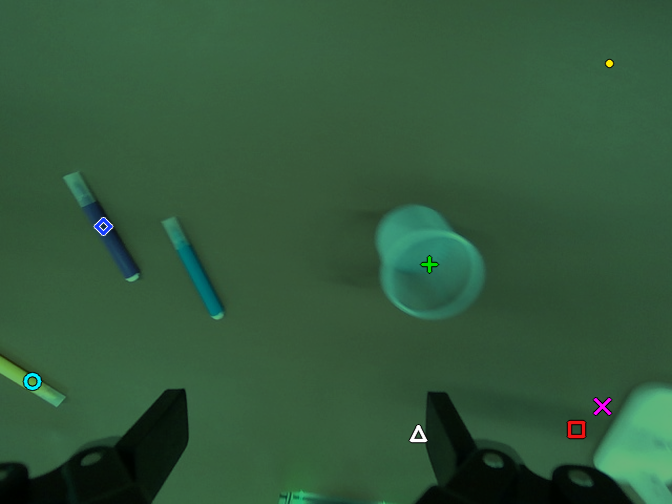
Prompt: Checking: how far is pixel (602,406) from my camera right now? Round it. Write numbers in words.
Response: Fifty-six centimetres.

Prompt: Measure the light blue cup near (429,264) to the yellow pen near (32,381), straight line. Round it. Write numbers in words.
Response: Fifty-four centimetres.

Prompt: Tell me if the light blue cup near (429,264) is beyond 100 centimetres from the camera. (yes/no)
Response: No.

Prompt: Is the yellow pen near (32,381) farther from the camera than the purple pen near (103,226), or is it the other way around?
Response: The yellow pen.

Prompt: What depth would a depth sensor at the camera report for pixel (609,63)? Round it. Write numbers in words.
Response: Thirty-nine centimetres.

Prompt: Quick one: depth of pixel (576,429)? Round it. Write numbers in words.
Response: Fifty-eight centimetres.

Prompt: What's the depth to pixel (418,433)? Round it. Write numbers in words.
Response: Fifty-eight centimetres.

